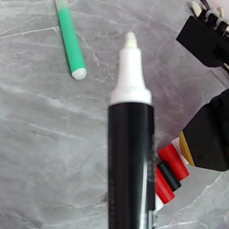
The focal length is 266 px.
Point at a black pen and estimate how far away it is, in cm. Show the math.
Pixel: (131, 179)
Endpoints: (108, 177), (154, 177)
Span in the image = 154 - 108 = 46 px
Physical span ≈ 1.3 cm
Depth = focal length · physical span / span in the image = 266 · 1.3 / 46 = 7.5 cm
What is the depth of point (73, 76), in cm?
25.7
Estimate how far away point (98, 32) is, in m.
0.303
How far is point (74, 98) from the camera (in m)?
0.254
